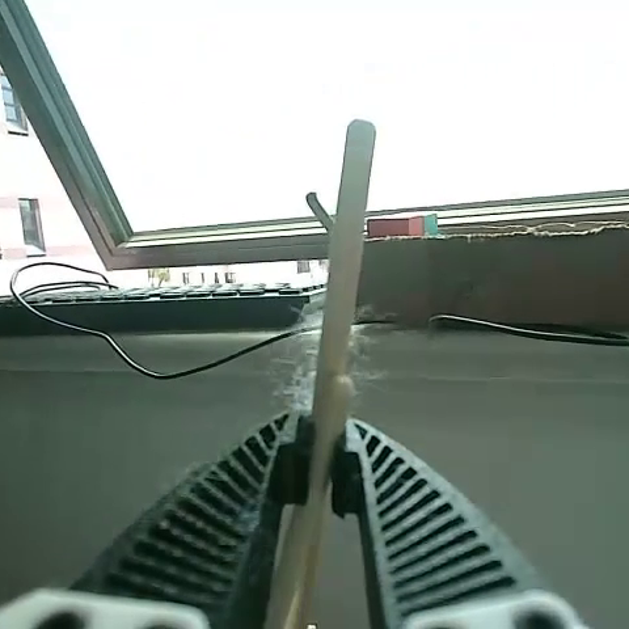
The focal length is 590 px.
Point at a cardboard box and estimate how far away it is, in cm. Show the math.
Position in the image: (598, 275)
Edges: (511, 228), (519, 322)
Apparent size = sqrt((519 - 511)**2 + (322 - 228)**2) = 94 px
Physical size ~ 5.4 cm
Distance = focal length * physical size / apparent size = 590 * 5.4 / 94 = 33.9 cm
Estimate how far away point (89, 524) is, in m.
0.506
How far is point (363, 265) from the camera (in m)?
0.361
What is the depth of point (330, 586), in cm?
43.1
